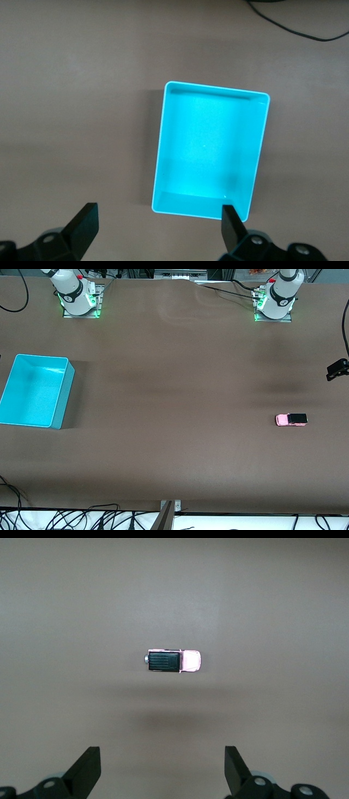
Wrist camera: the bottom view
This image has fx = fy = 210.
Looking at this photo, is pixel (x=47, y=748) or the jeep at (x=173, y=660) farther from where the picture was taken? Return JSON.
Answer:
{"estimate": "pixel (x=47, y=748)"}
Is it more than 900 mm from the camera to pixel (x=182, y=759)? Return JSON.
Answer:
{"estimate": false}
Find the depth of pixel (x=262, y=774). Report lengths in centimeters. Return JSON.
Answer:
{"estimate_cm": 55.6}
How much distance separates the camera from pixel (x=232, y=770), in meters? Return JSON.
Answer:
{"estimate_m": 0.128}
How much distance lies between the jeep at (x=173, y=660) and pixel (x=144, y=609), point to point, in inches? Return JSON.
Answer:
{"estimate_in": 5.9}
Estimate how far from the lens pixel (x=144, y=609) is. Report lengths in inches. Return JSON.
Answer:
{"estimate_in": 20.2}
